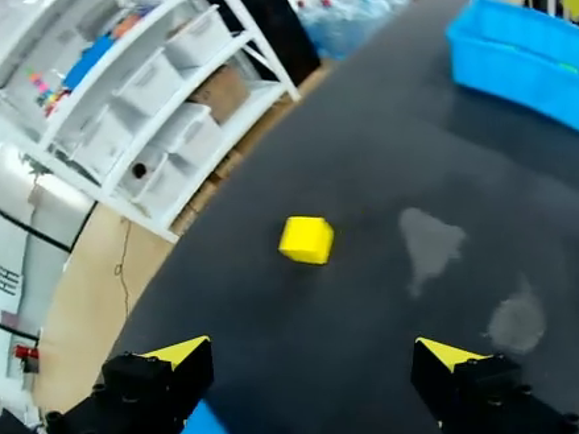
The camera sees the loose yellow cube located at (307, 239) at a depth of 23cm.
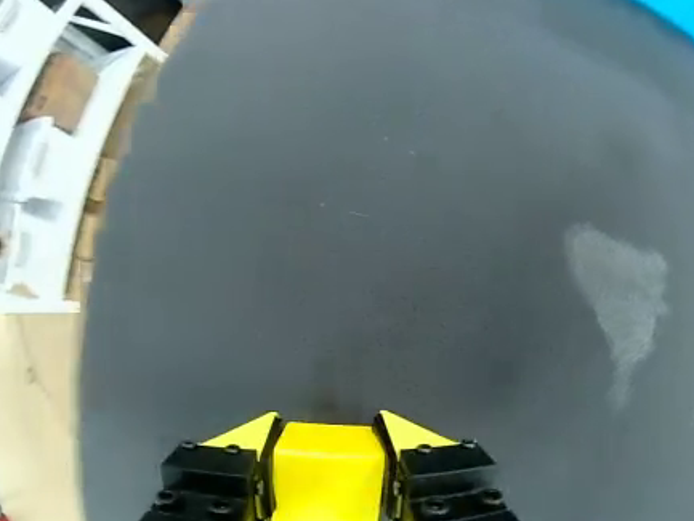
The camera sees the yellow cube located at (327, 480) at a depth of 8cm.
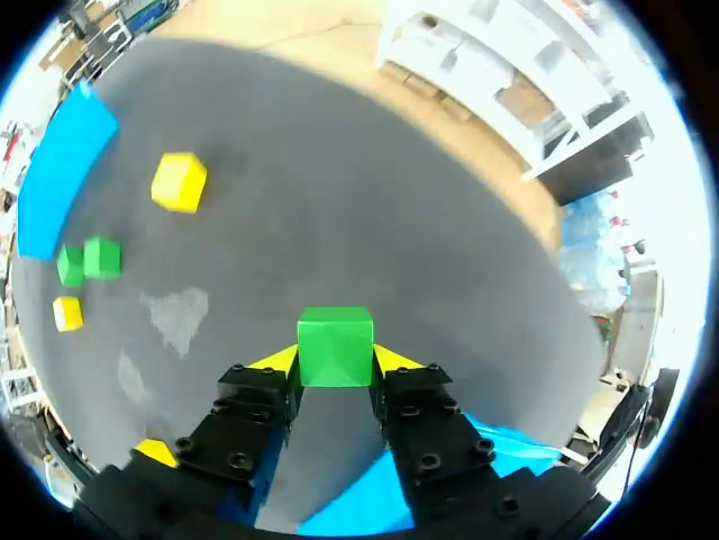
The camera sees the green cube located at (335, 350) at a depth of 10cm.
